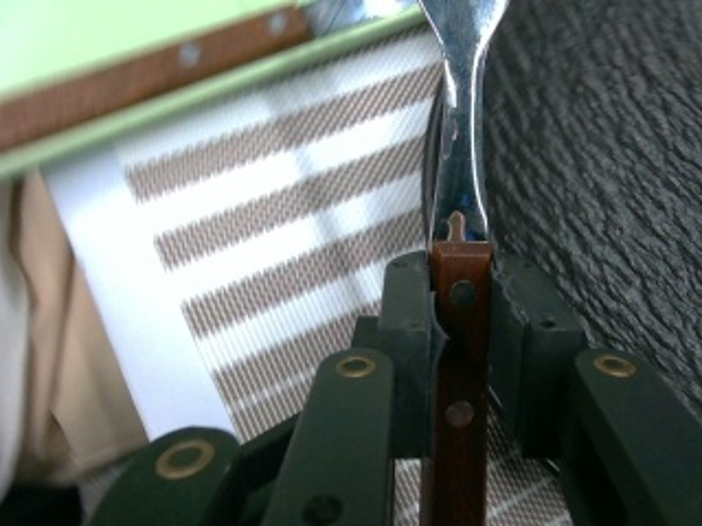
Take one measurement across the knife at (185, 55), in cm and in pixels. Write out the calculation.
Actual size ≈ 1.3 cm
Opposite edges: (181, 40), (194, 82)
Size in pixels = √((194 − 181)² + (82 − 40)²) = 44 px
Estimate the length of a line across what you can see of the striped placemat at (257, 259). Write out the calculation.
Actual size ≈ 10.1 cm
Opposite edges: (105, 320), (417, 197)
Size in pixels = √((417 − 105)² + (320 − 197)²) = 335 px
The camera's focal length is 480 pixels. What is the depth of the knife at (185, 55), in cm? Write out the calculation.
Depth = focal length × actual size / size in pixels = 480 × 1.3 / 44 = 14.2 cm
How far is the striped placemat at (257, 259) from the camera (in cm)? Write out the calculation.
Depth = focal length × actual size / size in pixels = 480 × 10.1 / 335 = 14.5 cm
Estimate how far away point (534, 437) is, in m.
0.077
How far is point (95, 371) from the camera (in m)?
0.237
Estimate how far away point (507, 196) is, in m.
0.149
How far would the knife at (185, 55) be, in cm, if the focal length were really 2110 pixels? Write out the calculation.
Depth = focal length × actual size / size in pixels = 2110 × 1.3 / 44 = 62.3 cm
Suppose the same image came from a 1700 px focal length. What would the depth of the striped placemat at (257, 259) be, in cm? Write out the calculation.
Depth = focal length × actual size / size in pixels = 1700 × 10.1 / 335 = 51.3 cm
